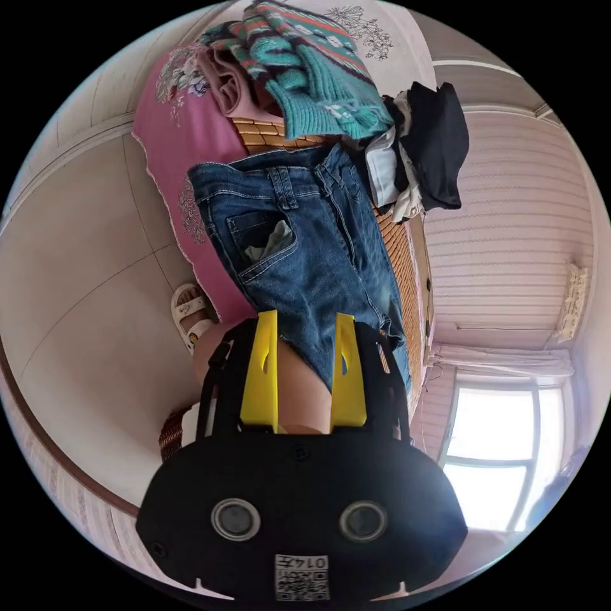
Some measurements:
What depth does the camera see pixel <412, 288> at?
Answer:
~40.2 inches.
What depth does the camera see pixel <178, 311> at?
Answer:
~25.2 inches.
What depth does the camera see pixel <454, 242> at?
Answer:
~71.8 inches.
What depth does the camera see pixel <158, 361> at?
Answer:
~23.7 inches.
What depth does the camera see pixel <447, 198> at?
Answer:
~13.7 inches.
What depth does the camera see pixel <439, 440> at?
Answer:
~63.7 inches.
